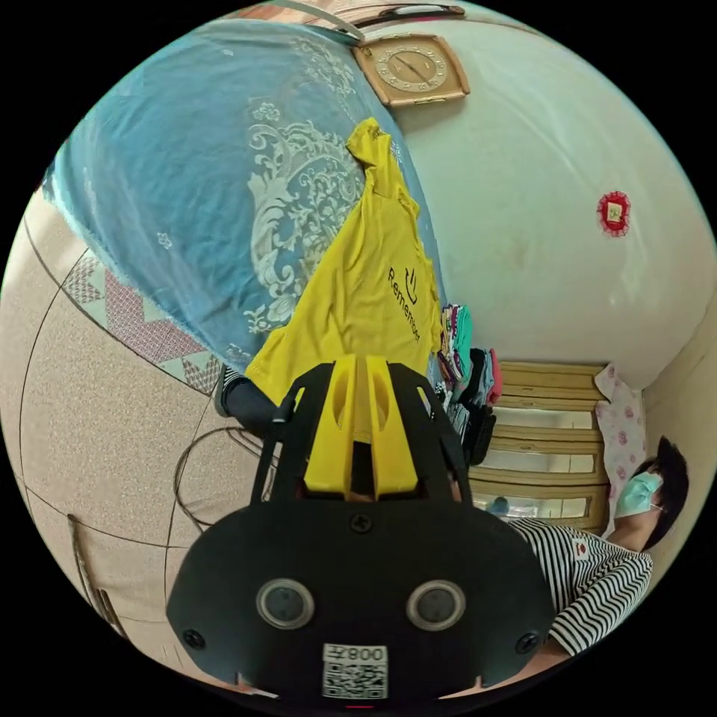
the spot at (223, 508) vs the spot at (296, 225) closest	The spot at (296, 225).
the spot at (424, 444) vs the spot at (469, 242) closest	The spot at (424, 444).
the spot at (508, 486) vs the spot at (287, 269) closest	The spot at (287, 269).
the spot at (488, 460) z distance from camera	54.7 inches.
